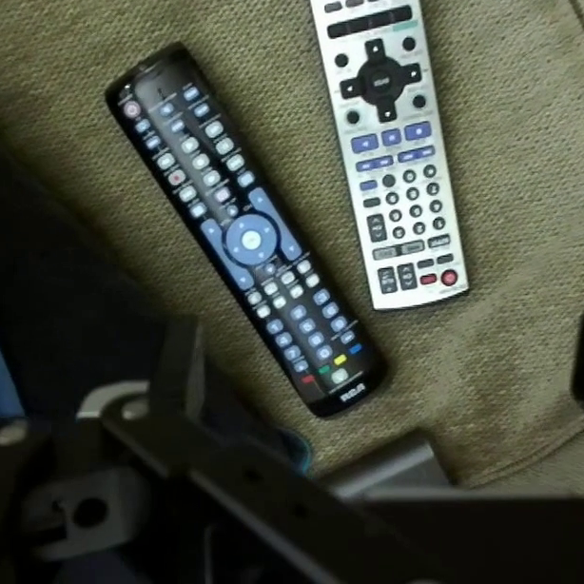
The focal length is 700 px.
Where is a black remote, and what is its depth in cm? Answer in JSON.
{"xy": [248, 236], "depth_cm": 34.1}
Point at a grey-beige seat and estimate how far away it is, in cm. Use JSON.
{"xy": [553, 184], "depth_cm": 35.9}
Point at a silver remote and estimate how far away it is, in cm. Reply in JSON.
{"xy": [386, 108], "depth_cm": 33.6}
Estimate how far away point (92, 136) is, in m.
0.361
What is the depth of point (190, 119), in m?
0.335
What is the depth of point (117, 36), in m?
0.354
